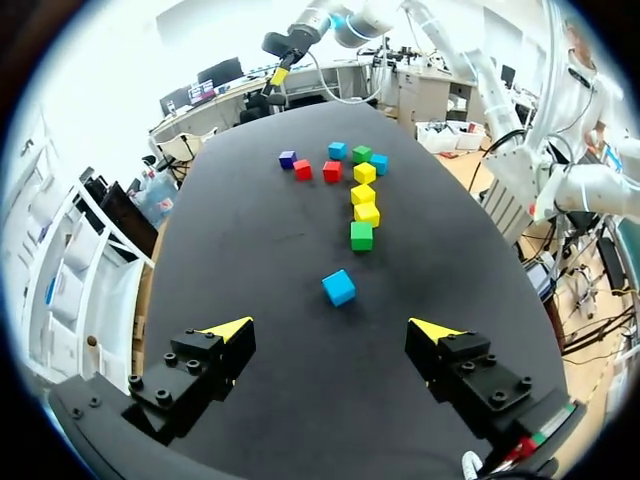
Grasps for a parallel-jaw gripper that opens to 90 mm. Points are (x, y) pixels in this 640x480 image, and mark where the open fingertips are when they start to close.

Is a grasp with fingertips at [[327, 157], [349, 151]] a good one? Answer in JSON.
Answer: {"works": true}

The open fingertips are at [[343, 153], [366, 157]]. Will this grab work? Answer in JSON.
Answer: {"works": false, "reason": "finger_hits_object"}

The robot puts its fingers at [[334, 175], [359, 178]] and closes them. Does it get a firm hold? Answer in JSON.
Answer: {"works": false, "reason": "finger_hits_object"}

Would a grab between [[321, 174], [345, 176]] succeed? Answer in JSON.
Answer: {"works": true}

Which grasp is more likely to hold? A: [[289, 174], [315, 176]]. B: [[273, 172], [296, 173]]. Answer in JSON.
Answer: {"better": "A", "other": "finger_hits_object"}

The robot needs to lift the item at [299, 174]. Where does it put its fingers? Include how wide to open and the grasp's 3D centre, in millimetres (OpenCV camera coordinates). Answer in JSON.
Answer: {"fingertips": [[291, 176], [315, 170]], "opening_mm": 51, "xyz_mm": [-54, -152, 427]}

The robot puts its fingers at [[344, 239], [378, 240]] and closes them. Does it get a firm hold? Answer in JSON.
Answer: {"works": true}

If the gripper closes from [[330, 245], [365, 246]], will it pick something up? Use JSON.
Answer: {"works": false, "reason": "finger_hits_object"}

